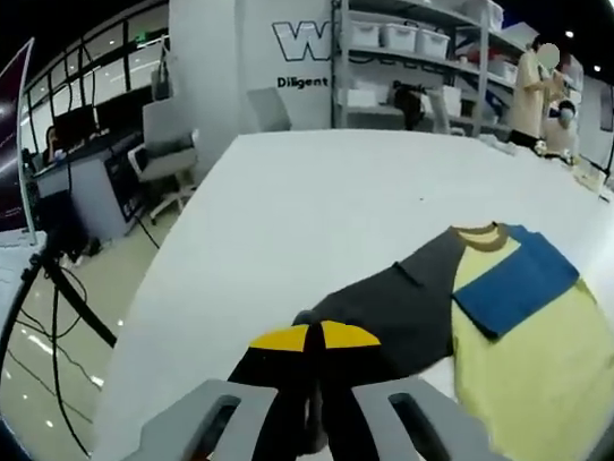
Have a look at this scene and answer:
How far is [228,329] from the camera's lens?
0.783ft

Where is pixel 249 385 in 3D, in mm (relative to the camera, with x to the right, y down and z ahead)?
(-17, 47, 60)

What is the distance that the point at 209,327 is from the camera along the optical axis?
0.781ft

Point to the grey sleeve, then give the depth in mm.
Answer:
[394, 307], 248 mm

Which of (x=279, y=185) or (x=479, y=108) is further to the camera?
(x=479, y=108)

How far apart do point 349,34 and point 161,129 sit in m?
1.741

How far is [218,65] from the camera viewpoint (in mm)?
1726

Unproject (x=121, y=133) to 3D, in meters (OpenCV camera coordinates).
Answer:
(-1.744, -0.871, 1.614)

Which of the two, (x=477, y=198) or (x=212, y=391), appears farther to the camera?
(x=477, y=198)

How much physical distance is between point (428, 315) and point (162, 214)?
212.7 cm

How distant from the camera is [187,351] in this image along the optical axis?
8.31 inches

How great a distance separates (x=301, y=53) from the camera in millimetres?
1976

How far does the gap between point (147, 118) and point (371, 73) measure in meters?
2.243

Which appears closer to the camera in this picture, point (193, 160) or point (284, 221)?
point (284, 221)

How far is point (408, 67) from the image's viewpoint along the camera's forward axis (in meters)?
2.089

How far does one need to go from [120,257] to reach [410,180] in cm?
185.5

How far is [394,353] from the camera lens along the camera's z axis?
20.0cm

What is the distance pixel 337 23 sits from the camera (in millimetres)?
1740
